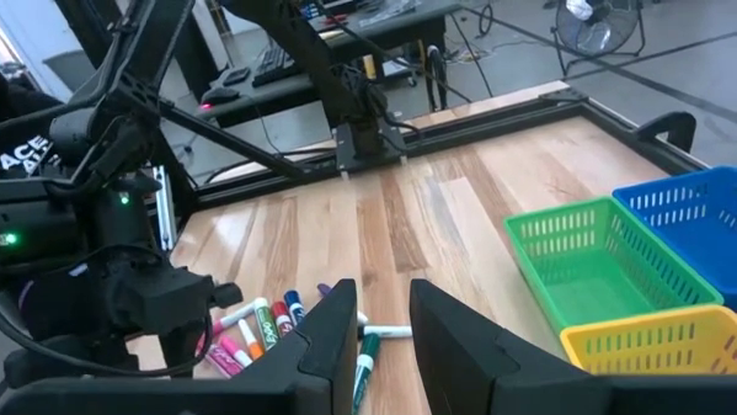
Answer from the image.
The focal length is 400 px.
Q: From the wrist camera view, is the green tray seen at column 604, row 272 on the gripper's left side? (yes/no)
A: no
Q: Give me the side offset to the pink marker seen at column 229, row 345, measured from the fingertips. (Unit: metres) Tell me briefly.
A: I'd say 0.138 m to the left.
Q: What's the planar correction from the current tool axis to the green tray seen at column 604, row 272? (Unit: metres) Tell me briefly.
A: Move 0.252 m to the right and 0.130 m down.
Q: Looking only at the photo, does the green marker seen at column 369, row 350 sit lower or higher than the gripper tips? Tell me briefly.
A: The green marker seen at column 369, row 350 is lower in the photo.
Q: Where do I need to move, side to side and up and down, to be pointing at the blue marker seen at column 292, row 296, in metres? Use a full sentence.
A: Move the gripper 0.071 m to the left and 0.188 m down.
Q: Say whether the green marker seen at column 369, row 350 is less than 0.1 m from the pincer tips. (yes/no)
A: no
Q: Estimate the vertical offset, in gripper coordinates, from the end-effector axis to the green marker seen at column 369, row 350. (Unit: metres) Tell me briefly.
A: The gripper should go 0.195 m down.
